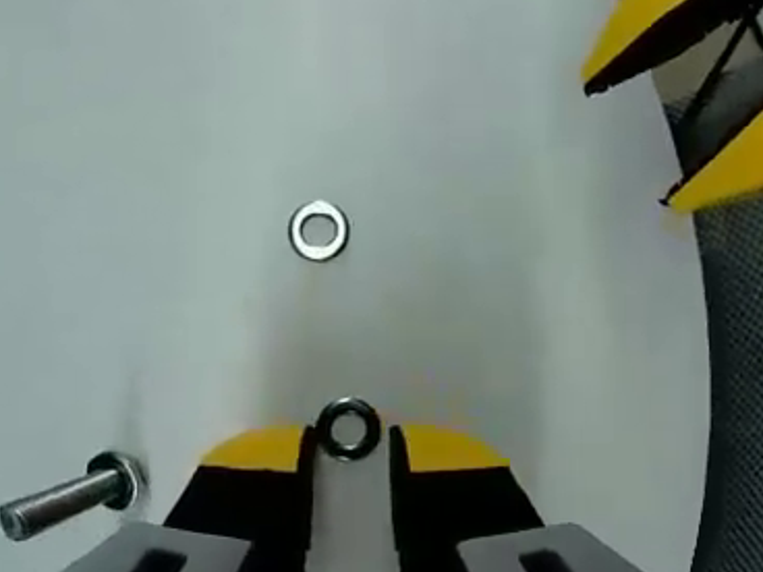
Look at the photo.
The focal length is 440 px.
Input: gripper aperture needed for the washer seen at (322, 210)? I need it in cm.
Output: 1.9 cm
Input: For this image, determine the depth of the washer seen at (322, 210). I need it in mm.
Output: 147 mm
